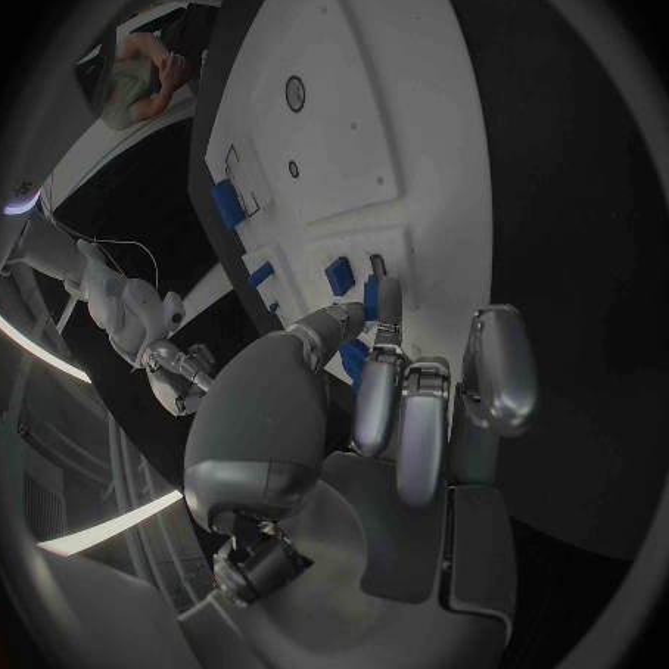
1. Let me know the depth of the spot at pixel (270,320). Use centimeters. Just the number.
49.7
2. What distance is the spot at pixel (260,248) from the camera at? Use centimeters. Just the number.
27.7
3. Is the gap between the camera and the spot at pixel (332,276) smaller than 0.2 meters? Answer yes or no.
Yes.
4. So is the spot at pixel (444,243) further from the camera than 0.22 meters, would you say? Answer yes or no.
No.
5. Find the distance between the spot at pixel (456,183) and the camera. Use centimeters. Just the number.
8.1
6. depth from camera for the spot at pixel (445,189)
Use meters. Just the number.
0.087
